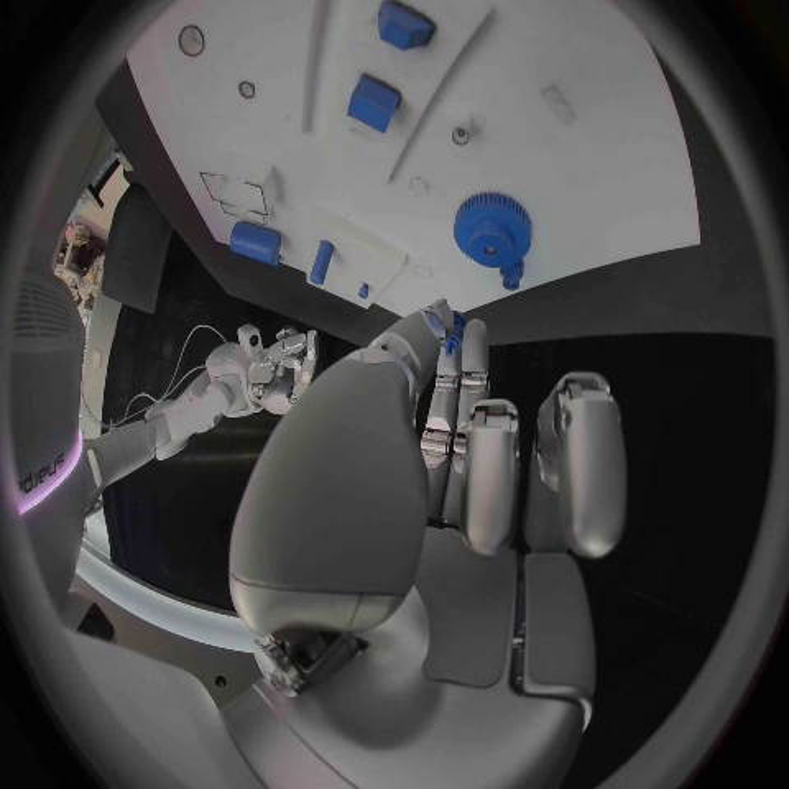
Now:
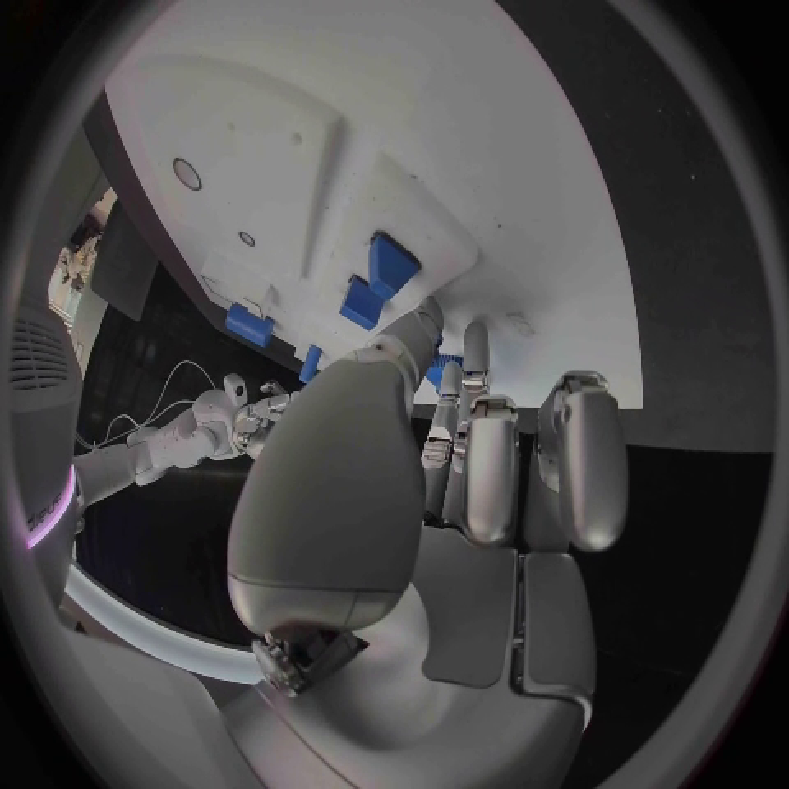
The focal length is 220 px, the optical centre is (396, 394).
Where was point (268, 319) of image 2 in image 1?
[275, 232]
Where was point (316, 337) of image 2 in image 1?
[326, 229]
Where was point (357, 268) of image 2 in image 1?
[365, 62]
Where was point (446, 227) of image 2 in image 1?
out of view
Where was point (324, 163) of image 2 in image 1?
out of view
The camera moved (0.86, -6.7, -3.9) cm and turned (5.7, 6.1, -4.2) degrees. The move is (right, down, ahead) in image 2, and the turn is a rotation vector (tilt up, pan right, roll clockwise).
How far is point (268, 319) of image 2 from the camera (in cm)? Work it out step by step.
Same point in image 1: (275, 232)
Lens distortion: too large to triangulate
Depth ≈ 24.7 cm
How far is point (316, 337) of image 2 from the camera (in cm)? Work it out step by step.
Same point in image 1: (326, 229)
Lens distortion: too large to triangulate
Depth ≈ 22.6 cm
